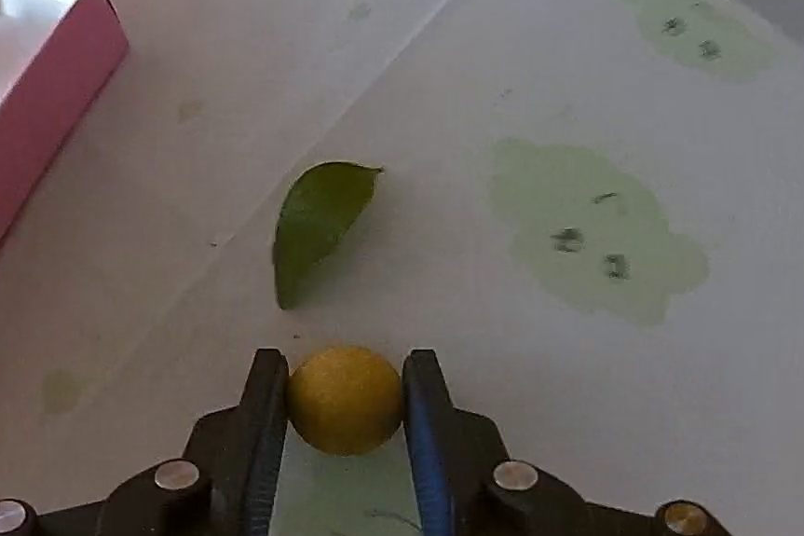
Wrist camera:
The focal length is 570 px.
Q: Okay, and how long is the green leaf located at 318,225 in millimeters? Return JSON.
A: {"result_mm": 35}
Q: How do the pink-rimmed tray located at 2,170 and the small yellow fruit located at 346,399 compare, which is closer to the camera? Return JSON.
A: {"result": "small yellow fruit"}
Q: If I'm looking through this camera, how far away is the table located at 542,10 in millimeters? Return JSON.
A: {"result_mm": 173}
